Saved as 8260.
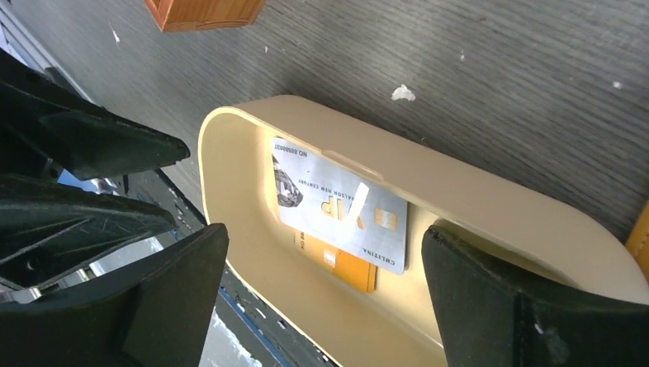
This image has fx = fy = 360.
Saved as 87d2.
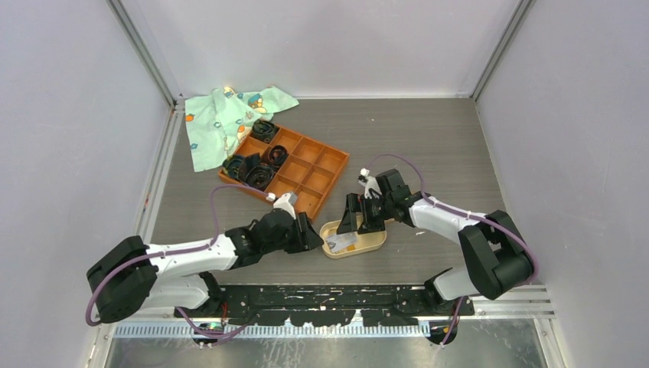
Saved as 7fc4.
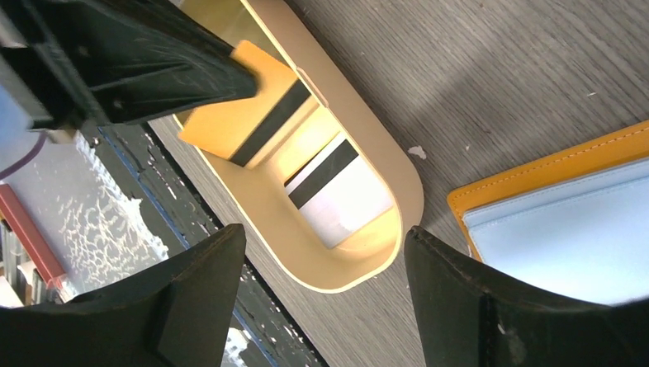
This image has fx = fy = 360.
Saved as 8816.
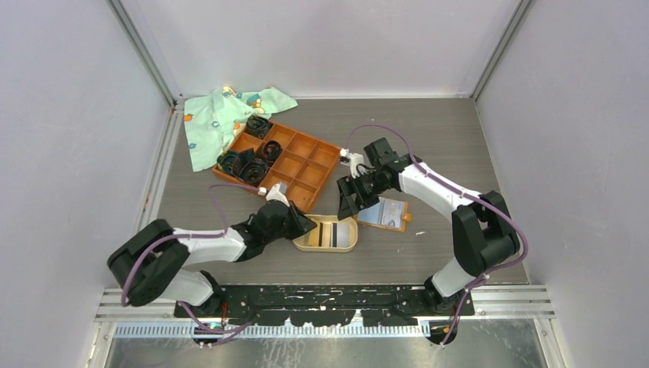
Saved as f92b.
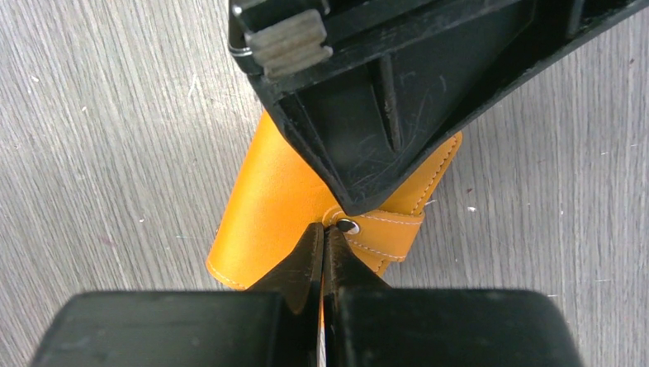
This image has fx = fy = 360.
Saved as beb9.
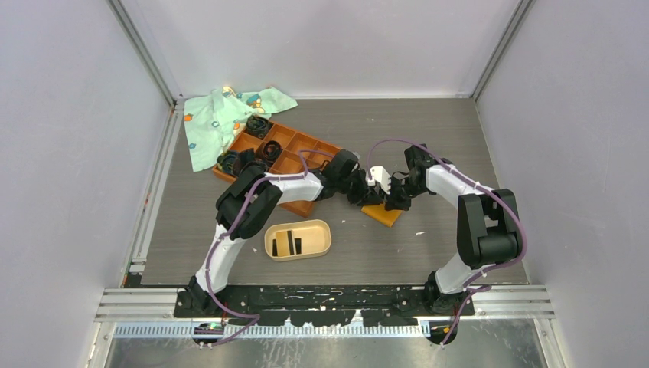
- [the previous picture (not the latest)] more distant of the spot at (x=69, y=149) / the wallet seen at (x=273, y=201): spot at (x=69, y=149)
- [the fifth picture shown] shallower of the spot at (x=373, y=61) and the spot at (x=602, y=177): spot at (x=373, y=61)
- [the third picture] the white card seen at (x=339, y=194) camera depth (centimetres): 23.1
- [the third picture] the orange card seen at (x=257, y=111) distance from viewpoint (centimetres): 21.0
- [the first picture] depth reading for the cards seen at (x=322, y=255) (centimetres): 20.4
